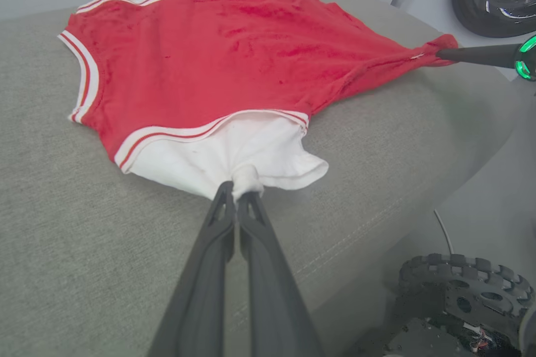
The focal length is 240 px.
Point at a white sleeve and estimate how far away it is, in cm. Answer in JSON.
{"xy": [236, 153], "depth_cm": 16.5}
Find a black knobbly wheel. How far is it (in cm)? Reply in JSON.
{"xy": [466, 292], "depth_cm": 39.1}
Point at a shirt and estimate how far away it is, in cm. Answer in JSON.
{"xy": [227, 60], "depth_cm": 28.8}
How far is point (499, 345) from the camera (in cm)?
36.6
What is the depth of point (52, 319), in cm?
13.9
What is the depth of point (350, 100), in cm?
29.4
